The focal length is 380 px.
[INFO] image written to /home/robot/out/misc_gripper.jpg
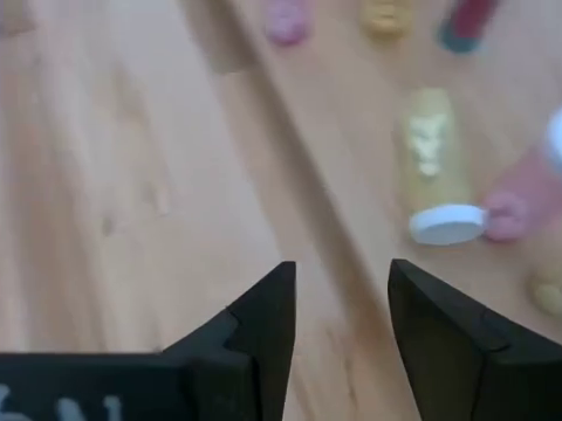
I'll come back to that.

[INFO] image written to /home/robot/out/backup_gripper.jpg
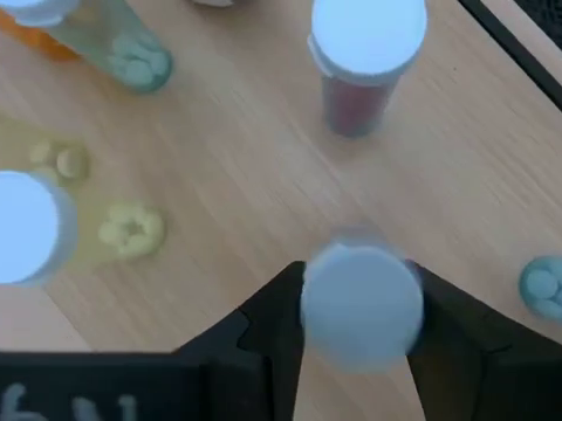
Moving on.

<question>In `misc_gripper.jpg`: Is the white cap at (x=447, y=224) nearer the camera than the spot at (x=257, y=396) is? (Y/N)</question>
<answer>N</answer>
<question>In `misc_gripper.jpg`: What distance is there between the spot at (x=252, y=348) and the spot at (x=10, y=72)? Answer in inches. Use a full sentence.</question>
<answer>Measured in 3D, the distance from the spot at (x=252, y=348) to the spot at (x=10, y=72) is 11.1 inches.</answer>
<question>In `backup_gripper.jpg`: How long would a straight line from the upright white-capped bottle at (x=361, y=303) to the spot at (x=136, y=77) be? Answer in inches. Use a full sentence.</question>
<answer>The straight-line distance between the upright white-capped bottle at (x=361, y=303) and the spot at (x=136, y=77) is 4.5 inches.</answer>
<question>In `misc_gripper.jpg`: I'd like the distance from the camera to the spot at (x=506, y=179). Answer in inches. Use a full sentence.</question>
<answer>The depth of the spot at (x=506, y=179) is 5.5 inches.</answer>
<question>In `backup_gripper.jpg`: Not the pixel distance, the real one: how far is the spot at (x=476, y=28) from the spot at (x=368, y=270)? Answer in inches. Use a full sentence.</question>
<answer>Measured point to point, the spot at (x=476, y=28) and the spot at (x=368, y=270) are 4.5 inches apart.</answer>
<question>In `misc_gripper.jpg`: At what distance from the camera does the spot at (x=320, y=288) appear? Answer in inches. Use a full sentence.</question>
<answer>The spot at (x=320, y=288) is at a depth of 7.6 inches.</answer>
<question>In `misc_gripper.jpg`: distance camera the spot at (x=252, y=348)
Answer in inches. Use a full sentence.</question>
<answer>Seen from the camera, the spot at (x=252, y=348) lies at a depth of 2.4 inches.</answer>
